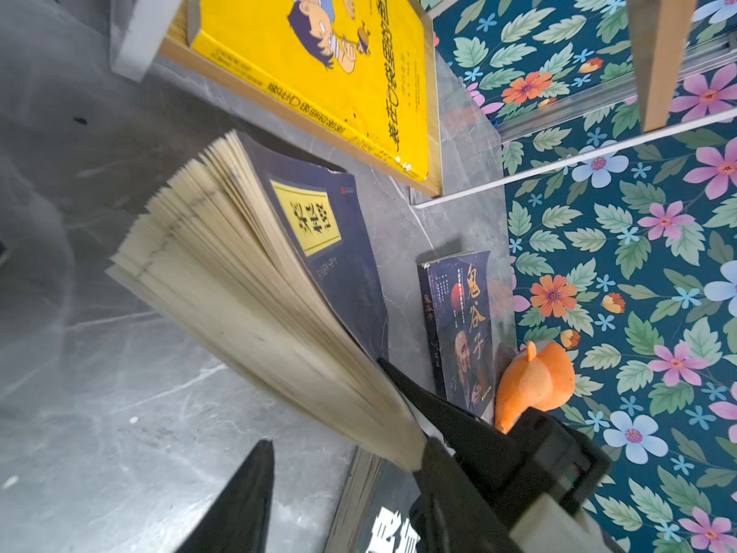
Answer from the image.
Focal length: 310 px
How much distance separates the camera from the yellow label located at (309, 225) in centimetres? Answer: Roughly 18cm.
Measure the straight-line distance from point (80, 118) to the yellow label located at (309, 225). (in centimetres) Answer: Around 11cm, point to point.
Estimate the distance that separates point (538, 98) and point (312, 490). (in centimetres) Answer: Estimated: 78cm.
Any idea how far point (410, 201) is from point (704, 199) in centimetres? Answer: 58cm or so.
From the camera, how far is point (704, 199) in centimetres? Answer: I'd say 58cm.
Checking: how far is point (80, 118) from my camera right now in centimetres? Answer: About 13cm from the camera.
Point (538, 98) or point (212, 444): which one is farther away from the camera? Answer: It's point (538, 98).
